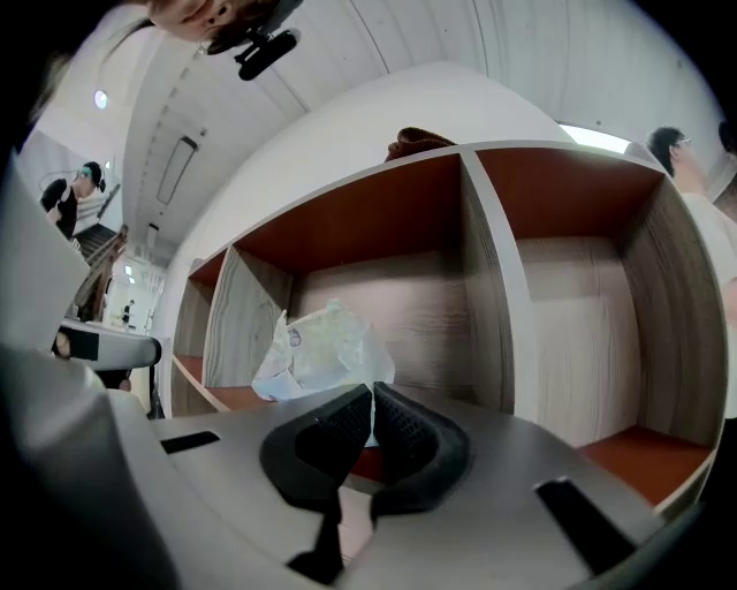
Work out how much farther pixel (x=257, y=295) lies from the camera than pixel (x=508, y=218) does. Report lengths in mm. Answer: My estimate is 100 millimetres.
Camera-wise, pixel (x=476, y=378) or pixel (x=454, y=363), which is closer? Answer: Pretty sure it's pixel (x=476, y=378).
What's the as-the-crow-flies distance from pixel (x=508, y=218) to pixel (x=257, y=295) in mm? Answer: It comes to 363 millimetres.
What's the depth to pixel (x=387, y=339) in mm? Answer: Depth: 227 millimetres.
If I'm looking through this camera, how far away is pixel (x=401, y=382) in mm? Answer: Roughly 202 millimetres from the viewpoint.
Distance of pixel (x=428, y=237) from the lens in mm? Answer: Looks like 209 millimetres.
